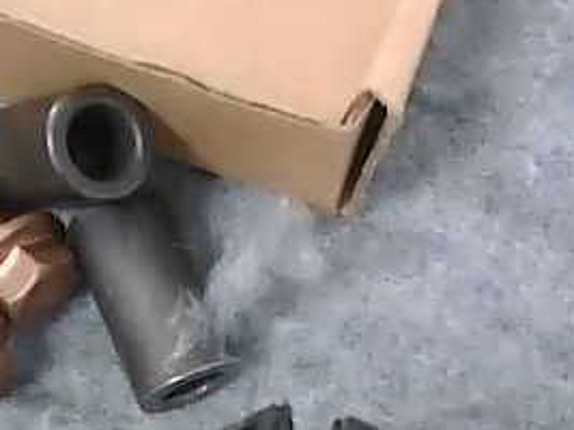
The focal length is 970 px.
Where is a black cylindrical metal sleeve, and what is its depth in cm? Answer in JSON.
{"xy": [76, 145], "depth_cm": 15.2}
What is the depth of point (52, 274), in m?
0.158
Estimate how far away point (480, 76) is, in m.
0.196
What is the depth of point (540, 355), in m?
0.177
